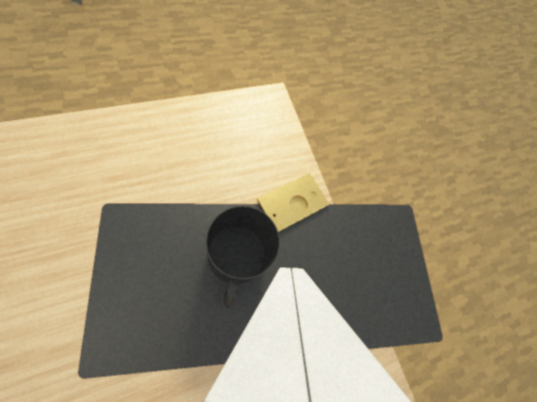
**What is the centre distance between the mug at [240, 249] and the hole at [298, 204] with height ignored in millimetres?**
117 millimeters.

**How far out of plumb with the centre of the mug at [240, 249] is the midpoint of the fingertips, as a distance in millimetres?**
49 millimeters.

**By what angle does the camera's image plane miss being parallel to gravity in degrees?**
68°.

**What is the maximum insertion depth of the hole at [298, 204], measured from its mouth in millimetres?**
7 millimeters.

